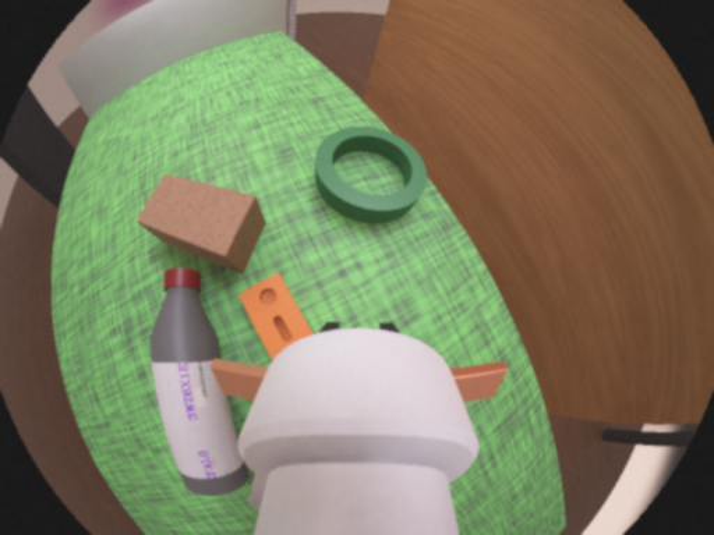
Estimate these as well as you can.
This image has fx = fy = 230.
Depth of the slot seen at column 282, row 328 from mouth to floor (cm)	0.9
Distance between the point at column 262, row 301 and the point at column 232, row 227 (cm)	5.9
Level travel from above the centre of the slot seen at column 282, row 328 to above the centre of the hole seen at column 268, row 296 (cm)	2.5
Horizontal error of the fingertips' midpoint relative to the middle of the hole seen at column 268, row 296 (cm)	6.3
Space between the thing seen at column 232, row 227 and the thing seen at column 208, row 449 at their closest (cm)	1.4
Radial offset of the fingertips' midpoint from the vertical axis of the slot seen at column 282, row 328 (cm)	4.8
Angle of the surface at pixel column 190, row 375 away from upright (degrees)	55
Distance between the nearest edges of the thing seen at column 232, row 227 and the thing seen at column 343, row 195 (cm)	5.5
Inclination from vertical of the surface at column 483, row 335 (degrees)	90
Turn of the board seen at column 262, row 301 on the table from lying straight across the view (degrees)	58
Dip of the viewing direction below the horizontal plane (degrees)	70
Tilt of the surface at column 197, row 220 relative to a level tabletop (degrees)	0
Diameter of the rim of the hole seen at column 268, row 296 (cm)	1.3
